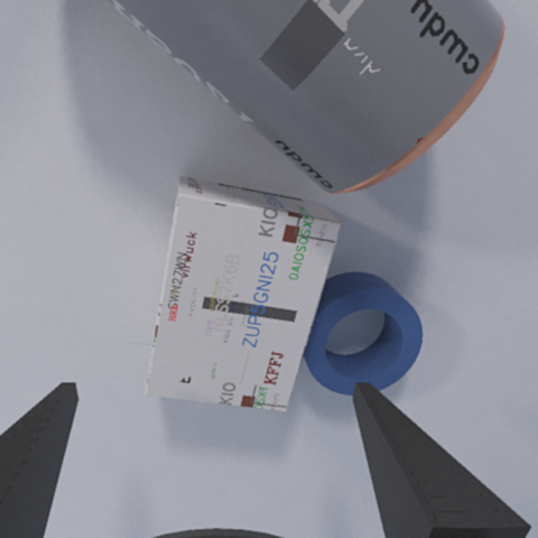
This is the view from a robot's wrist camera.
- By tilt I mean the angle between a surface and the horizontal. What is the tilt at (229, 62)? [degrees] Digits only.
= 52
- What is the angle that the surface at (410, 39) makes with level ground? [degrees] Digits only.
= 6
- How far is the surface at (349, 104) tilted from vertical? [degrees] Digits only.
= 65
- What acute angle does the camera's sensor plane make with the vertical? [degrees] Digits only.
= 67
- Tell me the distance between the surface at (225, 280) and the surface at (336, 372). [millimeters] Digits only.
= 69
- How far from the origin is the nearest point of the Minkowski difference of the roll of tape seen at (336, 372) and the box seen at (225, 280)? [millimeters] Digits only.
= 4
